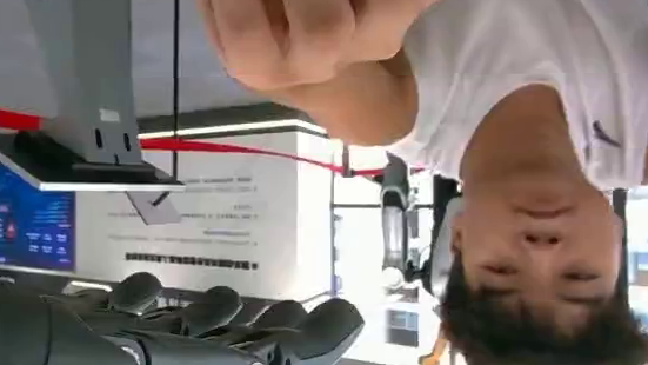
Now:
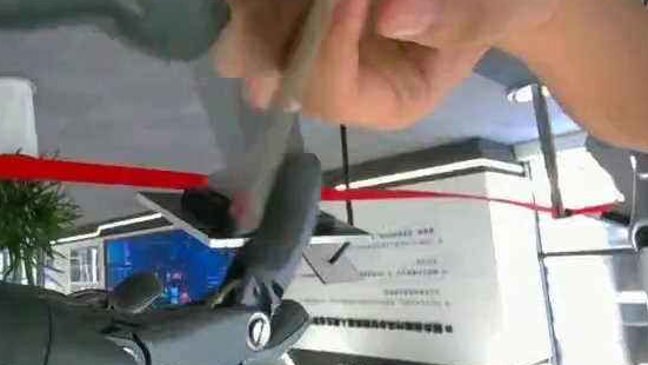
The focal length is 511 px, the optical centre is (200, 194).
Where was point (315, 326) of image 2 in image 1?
[138, 261]
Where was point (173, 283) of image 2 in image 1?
out of view
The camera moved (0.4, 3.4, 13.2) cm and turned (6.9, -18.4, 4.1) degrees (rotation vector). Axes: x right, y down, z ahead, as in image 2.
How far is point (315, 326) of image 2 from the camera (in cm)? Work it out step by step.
In image 1: (138, 261)
Lens distortion: small
Corrected for the turn = (138, 261) rotated by (-6.9, 18.4, -4.1) degrees = (312, 325)
Parallax in x = 312 - 315 = -3 px, too small to triangulate
Depth by eye ≈ 634.0 cm
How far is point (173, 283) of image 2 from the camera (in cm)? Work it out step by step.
In image 1: out of view, so can't triangulate
Depth by eye ≈ 845.8 cm
